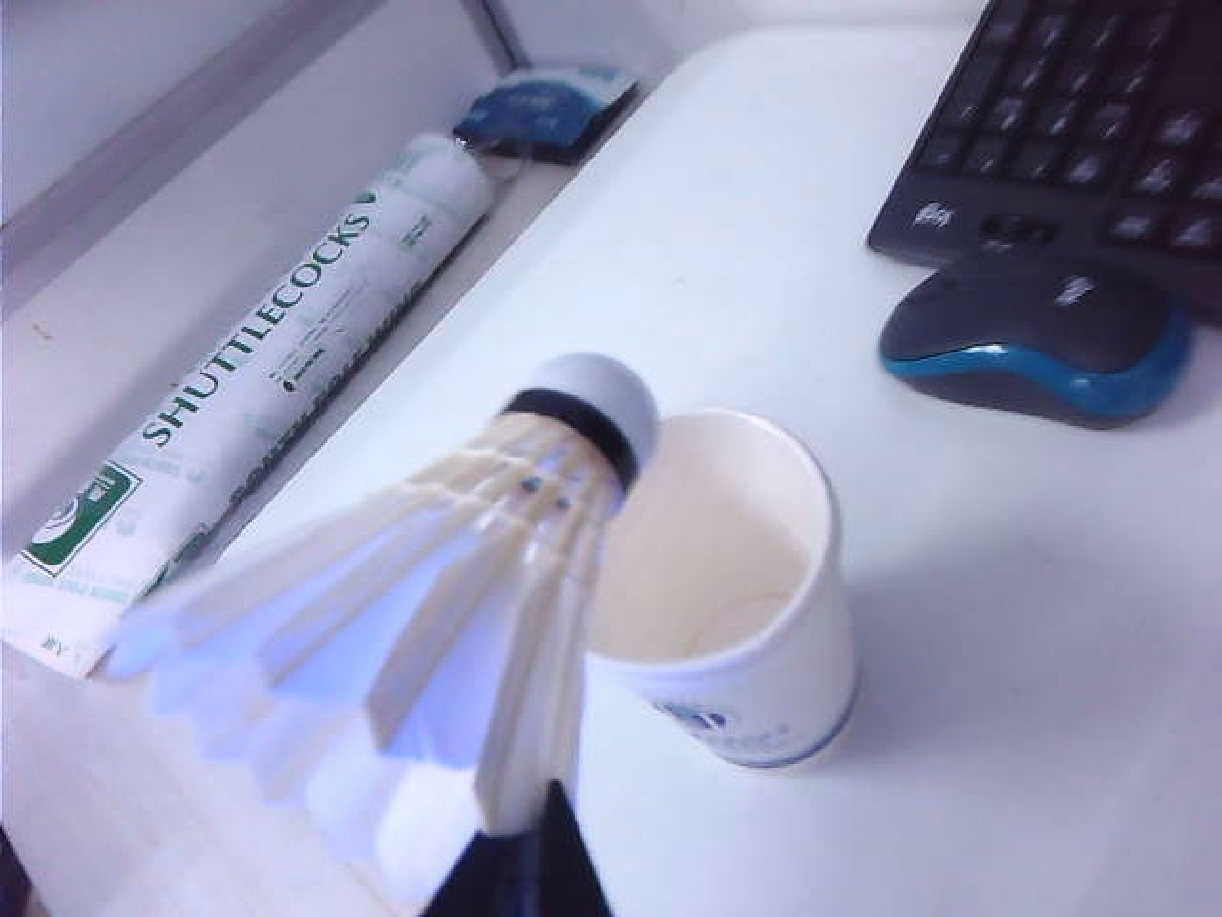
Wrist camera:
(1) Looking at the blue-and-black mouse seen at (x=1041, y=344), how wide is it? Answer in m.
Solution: 0.05 m.
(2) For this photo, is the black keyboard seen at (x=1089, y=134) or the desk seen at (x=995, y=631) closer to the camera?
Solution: The desk.
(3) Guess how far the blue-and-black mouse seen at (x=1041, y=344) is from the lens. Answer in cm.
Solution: 27 cm.
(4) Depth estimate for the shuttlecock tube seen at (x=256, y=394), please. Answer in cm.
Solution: 50 cm.
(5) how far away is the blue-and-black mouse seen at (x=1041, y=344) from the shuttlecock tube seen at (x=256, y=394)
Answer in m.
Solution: 0.41 m.
